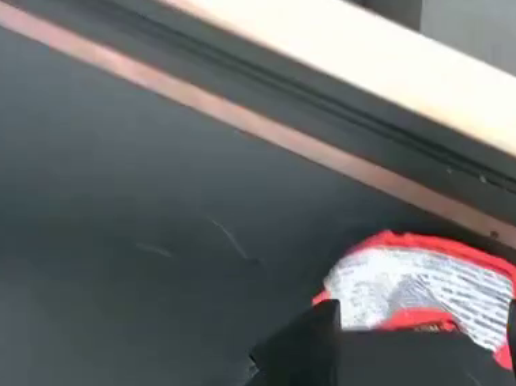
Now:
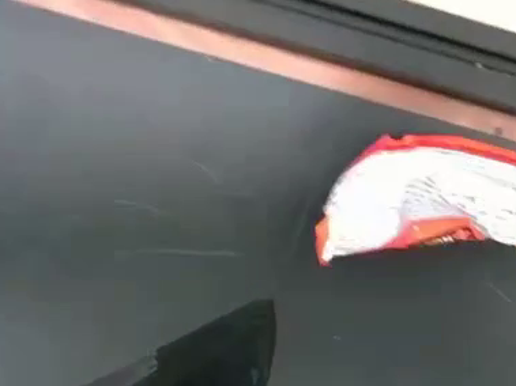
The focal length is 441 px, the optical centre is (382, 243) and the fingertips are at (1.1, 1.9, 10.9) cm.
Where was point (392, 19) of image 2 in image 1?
[405, 128]
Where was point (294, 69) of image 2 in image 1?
[324, 157]
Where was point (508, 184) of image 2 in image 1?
[493, 292]
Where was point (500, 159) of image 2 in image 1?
[489, 267]
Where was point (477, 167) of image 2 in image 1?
[467, 274]
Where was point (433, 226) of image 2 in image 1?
[422, 315]
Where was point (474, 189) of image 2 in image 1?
[461, 293]
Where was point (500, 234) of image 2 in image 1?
[479, 338]
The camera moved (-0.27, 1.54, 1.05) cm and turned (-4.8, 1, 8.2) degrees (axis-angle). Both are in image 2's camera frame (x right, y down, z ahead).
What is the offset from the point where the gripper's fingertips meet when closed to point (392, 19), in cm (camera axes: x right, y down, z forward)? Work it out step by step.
Match in image 1: (405, 128)
Lens distortion: small
Without the rotation = (405, 128) rotated by (4.8, -1, -8.2) degrees = (378, 86)
Shift in y = 86 - 19 = 67 px
Pixels from centre = 86 - 243 = -157 px
Depth = (focal length * move down - pixels from centre * move ahead) / shift = (441 * 1.54 - (-157) * 1.05) / 67 = (679.14 - (-164.85)) / 67 = 843.99 / 67 = 12.6 cm
Right of the camera = (x - centre x) * depth / focal length = (392 - 382) * 12.6 / 441 = 0.3 cm
Down from the camera = (y - centre y) * depth / focal length = (19 - 243) * 12.6 / 441 = -6.4 cm
From the fingertips = (right, down, depth) - fingertips = (0.3, -6.4, 12.6) - (1.1, 1.9, 10.9) = (-0.8, -8.3, 1.7) cm
Between the fingers? no
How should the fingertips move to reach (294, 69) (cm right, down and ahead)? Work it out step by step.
Match in image 1: (324, 157)
Lens distortion: small
Without the rotation = (324, 157) rotated by (4.8, -1, -8.2) degrees = (300, 128)
Shift in y = 128 - 69 = 59 px
Pixels from centre = 128 - 243 = -115 px
Depth = (focal length * move down - pixels from centre * move ahead) / shift = (441 * 1.54 - (-115) * 1.05) / 59 = (679.14 - (-120.75)) / 59 = 799.89 / 59 = 13.6 cm
Right of the camera = (x - centre x) * depth / focal length = (294 - 382) * 13.6 / 441 = -2.7 cm
Down from the camera = (y - centre y) * depth / focal length = (69 - 243) * 13.6 / 441 = -5.4 cm
From the fingertips = (right, down, depth) - fingertips = (-2.7, -5.4, 13.6) - (1.1, 1.9, 10.9) = (-3.8, -7.3, 2.7) cm
Between the fingers? no
